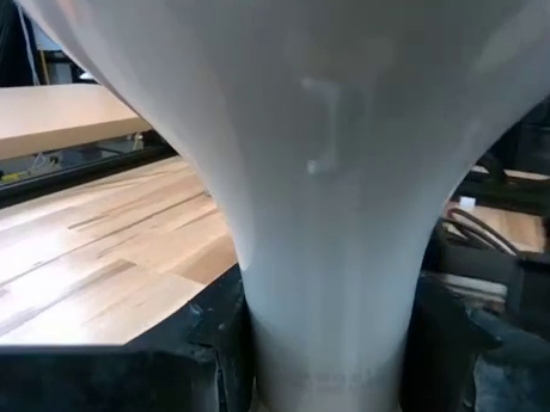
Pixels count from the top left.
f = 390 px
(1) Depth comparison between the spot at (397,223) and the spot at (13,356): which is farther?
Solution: spot at (397,223)
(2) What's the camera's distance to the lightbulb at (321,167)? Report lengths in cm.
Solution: 5.5
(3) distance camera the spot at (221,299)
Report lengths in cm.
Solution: 7.7
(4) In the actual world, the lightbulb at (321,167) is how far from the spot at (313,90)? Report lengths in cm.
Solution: 1.1
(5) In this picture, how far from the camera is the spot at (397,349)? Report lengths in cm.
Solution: 7.6
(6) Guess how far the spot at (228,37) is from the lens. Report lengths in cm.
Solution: 4.6
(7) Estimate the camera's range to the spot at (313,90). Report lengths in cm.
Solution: 4.9
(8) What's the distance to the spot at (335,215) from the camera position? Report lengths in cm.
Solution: 5.9
